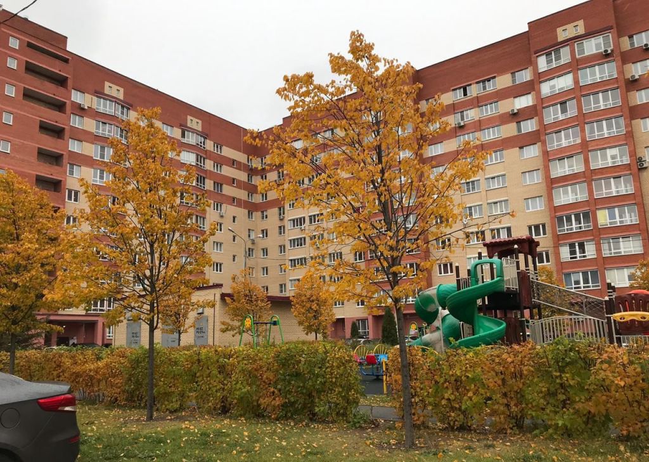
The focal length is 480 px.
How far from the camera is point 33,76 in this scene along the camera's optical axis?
44062 mm

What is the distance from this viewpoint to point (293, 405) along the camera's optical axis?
9.80 meters

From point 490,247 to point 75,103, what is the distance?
139 ft

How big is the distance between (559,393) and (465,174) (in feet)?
12.4

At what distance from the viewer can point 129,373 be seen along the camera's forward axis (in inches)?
482

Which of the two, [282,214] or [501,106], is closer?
[501,106]

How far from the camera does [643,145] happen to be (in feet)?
125

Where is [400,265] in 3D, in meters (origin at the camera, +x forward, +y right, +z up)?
(8.13, 1.29, -0.59)

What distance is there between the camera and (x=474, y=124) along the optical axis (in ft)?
152

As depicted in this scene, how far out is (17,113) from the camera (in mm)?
41344

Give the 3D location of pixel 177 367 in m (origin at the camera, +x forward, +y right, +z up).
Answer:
(11.51, -3.52, -3.28)

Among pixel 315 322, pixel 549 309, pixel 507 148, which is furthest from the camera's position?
pixel 507 148

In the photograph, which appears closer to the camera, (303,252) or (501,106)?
(501,106)

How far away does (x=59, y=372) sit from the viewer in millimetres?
14555

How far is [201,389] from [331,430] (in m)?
3.73

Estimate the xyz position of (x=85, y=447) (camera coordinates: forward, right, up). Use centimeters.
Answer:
(745, -372, -336)

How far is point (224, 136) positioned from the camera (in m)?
61.8

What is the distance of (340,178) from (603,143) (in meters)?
38.3

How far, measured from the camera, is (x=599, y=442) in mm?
7008

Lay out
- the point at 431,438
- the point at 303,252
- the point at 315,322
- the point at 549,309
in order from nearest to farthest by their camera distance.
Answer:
the point at 431,438 < the point at 549,309 < the point at 315,322 < the point at 303,252

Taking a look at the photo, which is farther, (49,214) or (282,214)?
(282,214)

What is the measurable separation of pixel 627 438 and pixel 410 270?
13.0 ft

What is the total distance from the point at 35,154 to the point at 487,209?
133 ft
